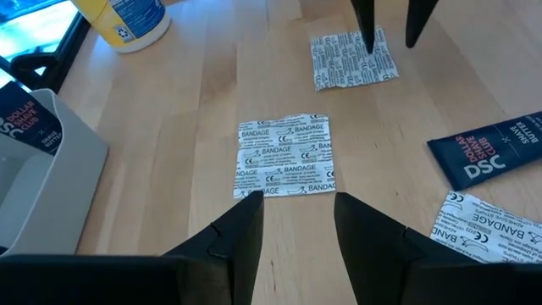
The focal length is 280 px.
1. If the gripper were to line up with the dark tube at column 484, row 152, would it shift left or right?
right
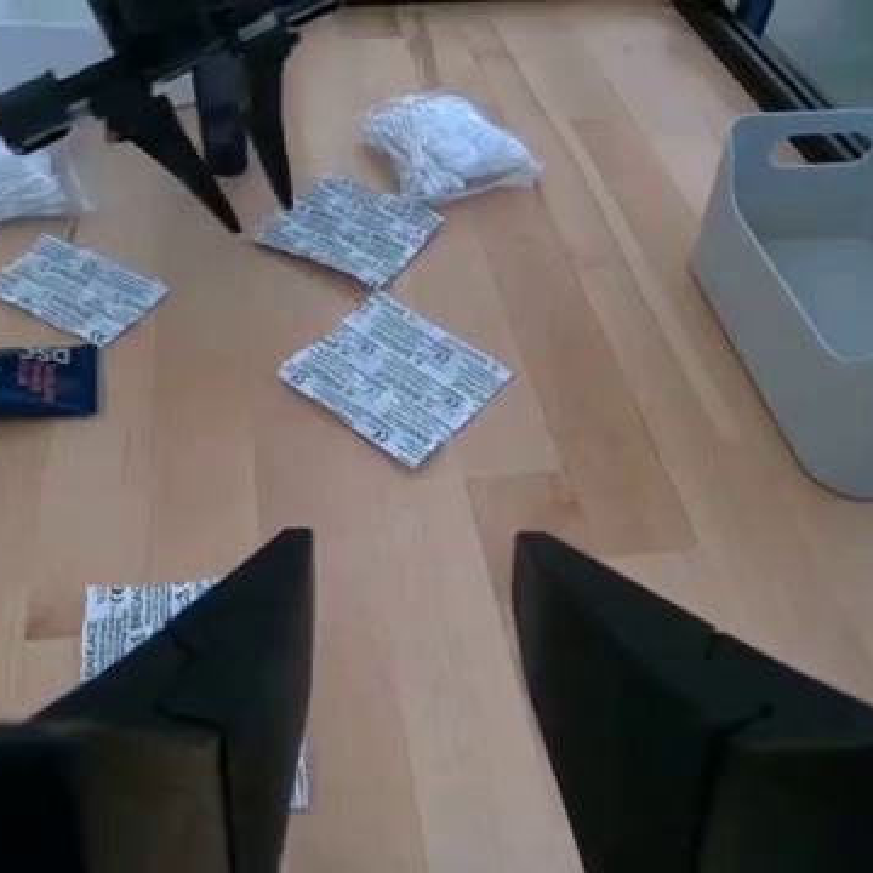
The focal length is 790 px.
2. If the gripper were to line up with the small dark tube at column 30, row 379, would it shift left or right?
left
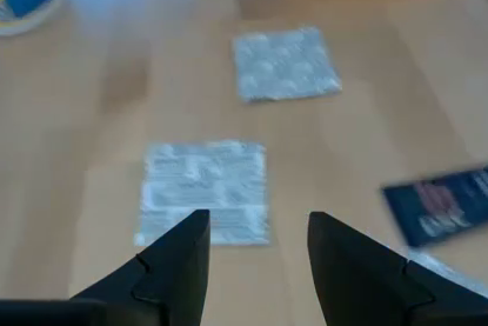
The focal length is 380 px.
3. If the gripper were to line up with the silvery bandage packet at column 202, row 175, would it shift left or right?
left
